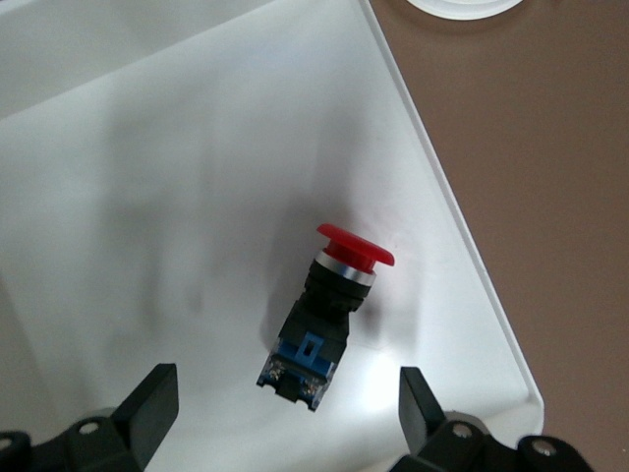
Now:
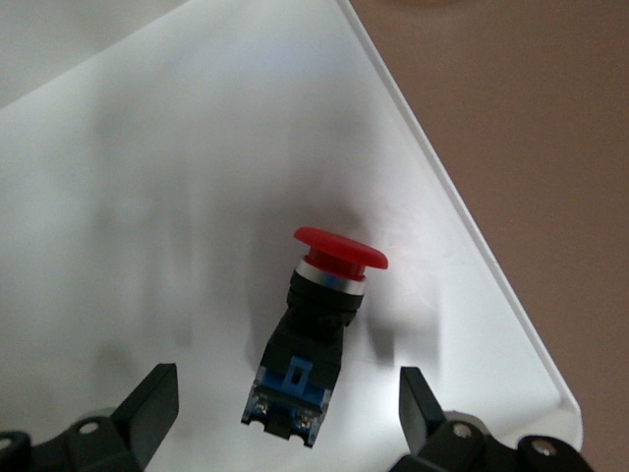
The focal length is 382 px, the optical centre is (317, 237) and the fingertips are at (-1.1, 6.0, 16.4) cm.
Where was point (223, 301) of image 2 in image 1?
[243, 282]
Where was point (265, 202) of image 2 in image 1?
[289, 199]
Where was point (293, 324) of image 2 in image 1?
[308, 304]
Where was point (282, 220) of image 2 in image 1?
[303, 216]
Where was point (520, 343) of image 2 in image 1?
[497, 343]
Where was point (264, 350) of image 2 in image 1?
[283, 324]
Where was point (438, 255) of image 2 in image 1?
[436, 260]
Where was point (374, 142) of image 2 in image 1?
[390, 155]
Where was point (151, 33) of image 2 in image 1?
[192, 46]
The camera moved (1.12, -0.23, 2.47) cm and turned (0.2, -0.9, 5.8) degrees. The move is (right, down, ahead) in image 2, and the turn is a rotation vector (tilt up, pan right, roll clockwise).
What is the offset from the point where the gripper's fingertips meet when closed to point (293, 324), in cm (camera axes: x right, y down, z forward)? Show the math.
In image 1: (308, 304)
Lens distortion: small
With the camera's turn undone = (308, 304) rotated by (-0.2, 0.9, -5.8) degrees = (321, 306)
Shift in x = 321 − 293 = 28 px
Pixels from centre = 321 − 317 = 4 px
Depth = (focal length × move right − pixels from centre × move ahead) ÷ shift = (382 × 1.12 − 4 × 2.47) ÷ 28 = (427.84 − 9.88) ÷ 28 = 417.96 ÷ 28 = 14.9 cm
Right of the camera = (x − centre x) × depth ÷ focal length = (293 − 317) × 14.9 ÷ 382 = -0.9 cm
Down from the camera = (y − centre y) × depth ÷ focal length = (324 − 237) × 14.9 ÷ 382 = 3.4 cm
From the fingertips = (right, down, depth) − fingertips = (-0.9, 3.4, 14.9) − (-1.1, 6.0, 16.4) = (0.2, -2.6, -1.5) cm
Between the fingers? no
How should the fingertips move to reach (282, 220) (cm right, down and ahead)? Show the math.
In image 1: (303, 216)
Lens distortion: small
With the camera's turn undone = (303, 216) rotated by (-0.2, 0.9, -5.8) degrees = (307, 219)
Shift in x = 307 − 282 = 25 px
Pixels from centre = 307 − 317 = -10 px
Depth = (focal length × move right − pixels from centre × move ahead) ÷ shift = (382 × 1.12 − (-10) × 2.47) ÷ 25 = (427.84 − (-24.7)) ÷ 25 = 452.54 ÷ 25 = 18.1 cm
Right of the camera = (x − centre x) × depth ÷ focal length = (282 − 317) × 18.1 ÷ 382 = -1.7 cm
Down from the camera = (y − centre y) × depth ÷ focal length = (220 − 237) × 18.1 ÷ 382 = -0.8 cm
From the fingertips = (right, down, depth) − fingertips = (-1.7, -0.8, 18.1) − (-1.1, 6.0, 16.4) = (-0.6, -6.8, 1.7) cm
Between the fingers? no
